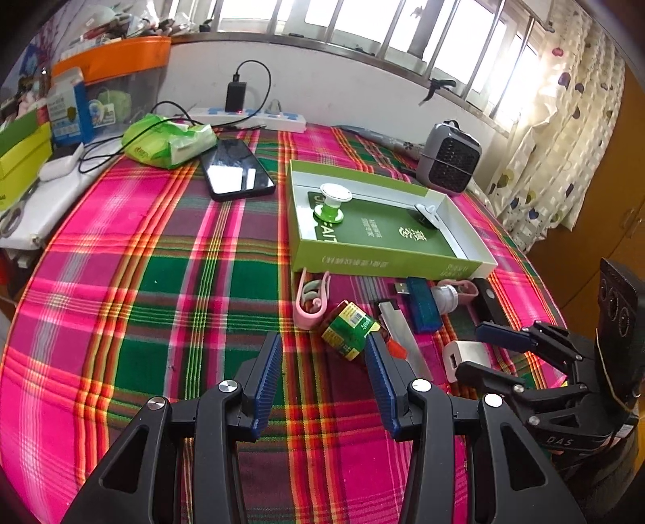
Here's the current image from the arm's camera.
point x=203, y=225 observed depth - 211 mm
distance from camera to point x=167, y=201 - 221 mm
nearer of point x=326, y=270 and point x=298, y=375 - point x=298, y=375
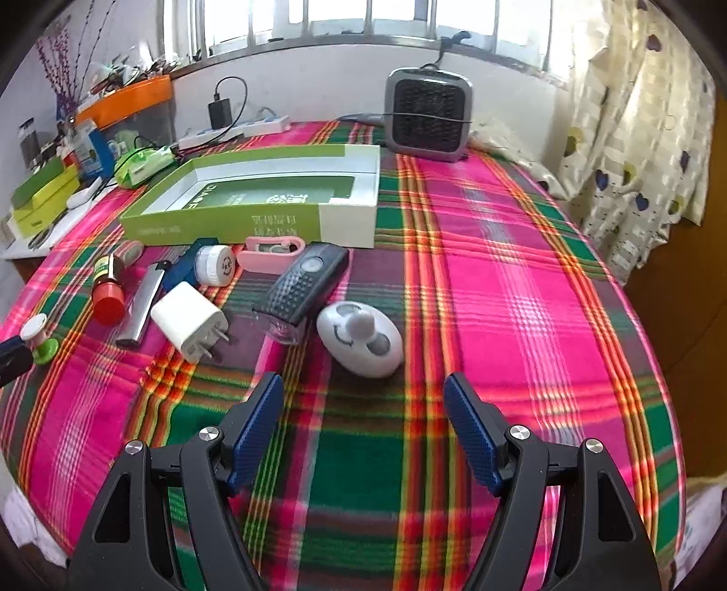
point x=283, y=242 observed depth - 178 mm
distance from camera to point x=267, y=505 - 88 mm
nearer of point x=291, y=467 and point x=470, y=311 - point x=291, y=467
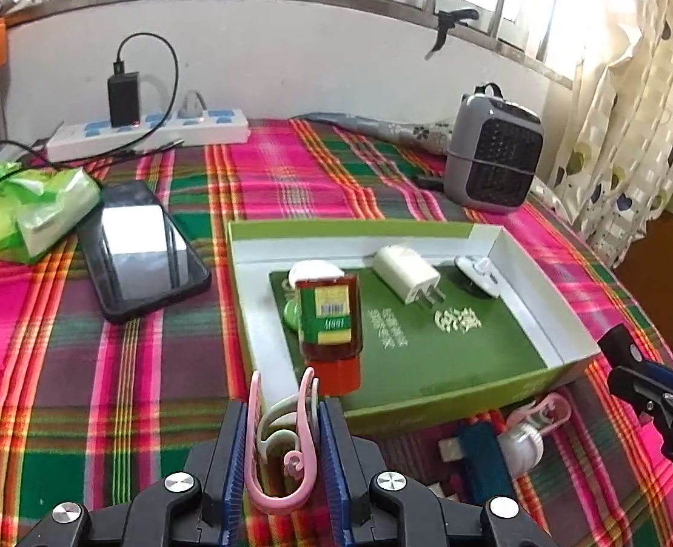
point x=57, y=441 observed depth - 131 mm
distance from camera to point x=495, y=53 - 557 mm
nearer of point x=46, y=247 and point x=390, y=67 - point x=46, y=247
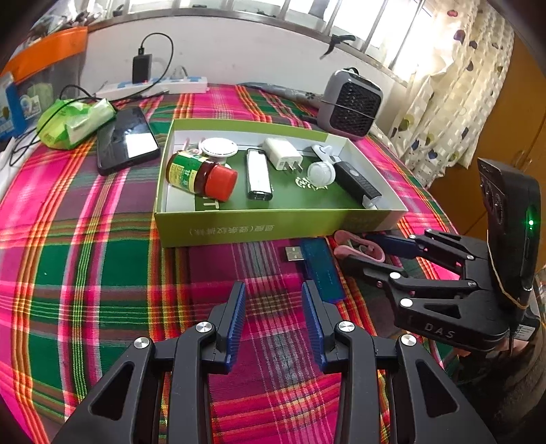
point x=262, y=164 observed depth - 208 mm
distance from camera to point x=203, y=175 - 151 mm
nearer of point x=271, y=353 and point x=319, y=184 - point x=271, y=353
